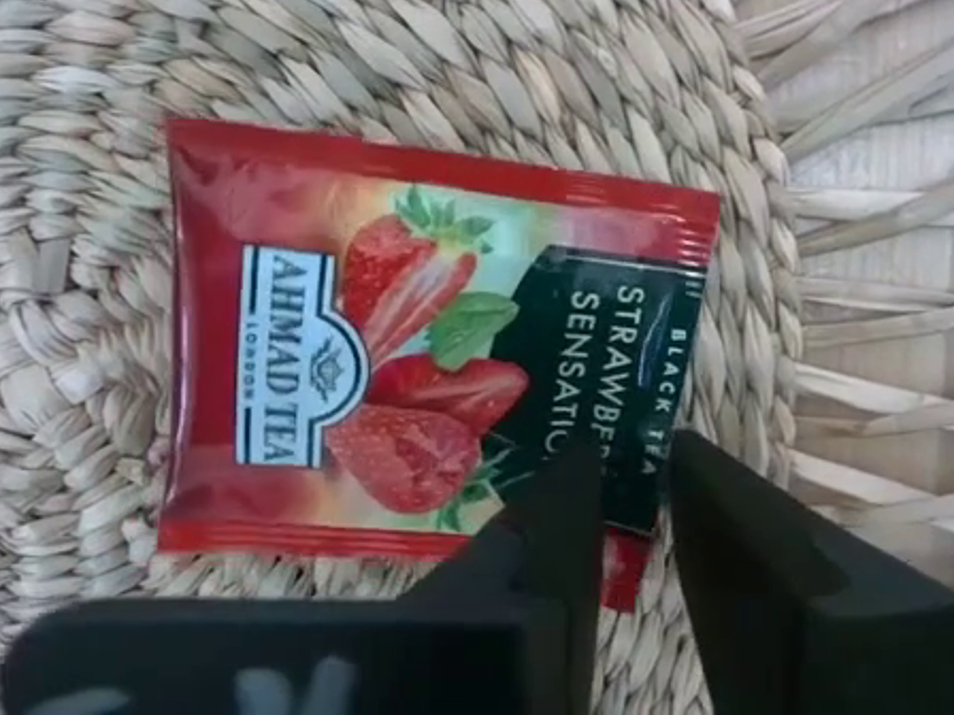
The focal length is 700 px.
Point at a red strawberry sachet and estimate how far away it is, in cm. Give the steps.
Pixel: (441, 301)
Edges: (175, 333), (678, 397)
Apparent size = √((678 − 175)² + (397 − 333)²) = 507 px
True size ≈ 6.5 cm
Depth = focal length × true size ÷ apparent size = 700 × 6.5 ÷ 507 = 9.0 cm
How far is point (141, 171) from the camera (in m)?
0.102
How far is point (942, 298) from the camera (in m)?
0.098
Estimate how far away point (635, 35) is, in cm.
9.3
